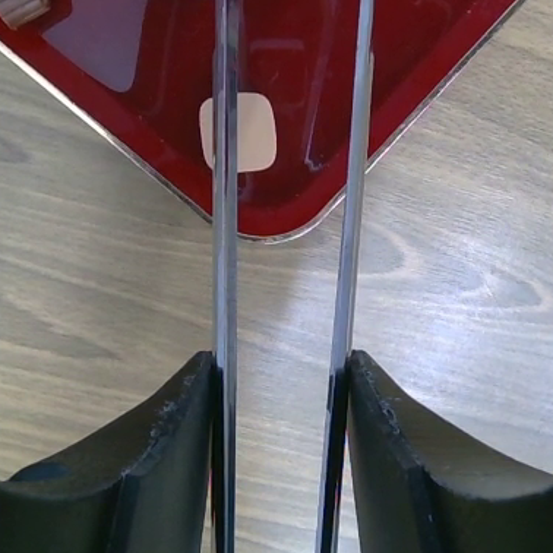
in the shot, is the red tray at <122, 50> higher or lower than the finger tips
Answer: The red tray at <122, 50> is higher in the shot.
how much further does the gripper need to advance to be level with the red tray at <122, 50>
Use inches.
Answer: About 4.6 in, forward only.
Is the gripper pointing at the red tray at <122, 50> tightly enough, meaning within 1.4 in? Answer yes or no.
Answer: No.
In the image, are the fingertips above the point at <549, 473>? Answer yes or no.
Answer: Yes.
